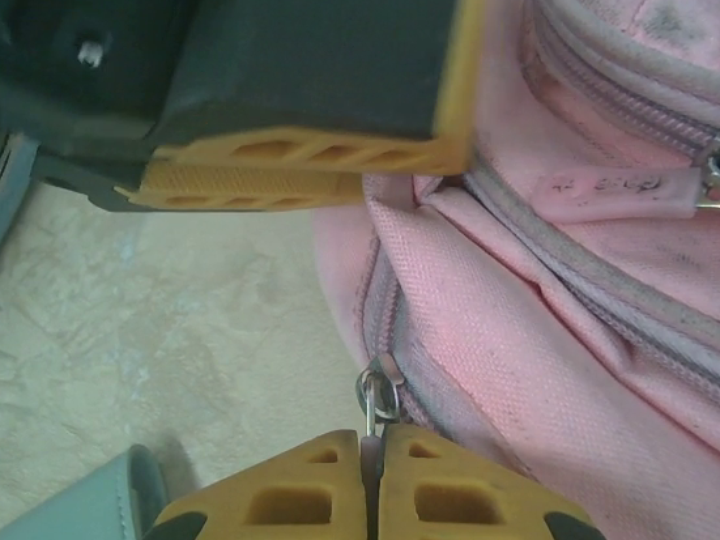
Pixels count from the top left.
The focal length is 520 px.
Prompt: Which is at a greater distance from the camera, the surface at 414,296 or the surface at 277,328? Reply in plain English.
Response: The surface at 277,328, by depth.

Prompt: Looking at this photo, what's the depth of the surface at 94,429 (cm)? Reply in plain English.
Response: Roughly 20.2 cm from the viewpoint.

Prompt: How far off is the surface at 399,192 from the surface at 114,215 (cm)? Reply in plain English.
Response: Straight line: 19.5 cm.

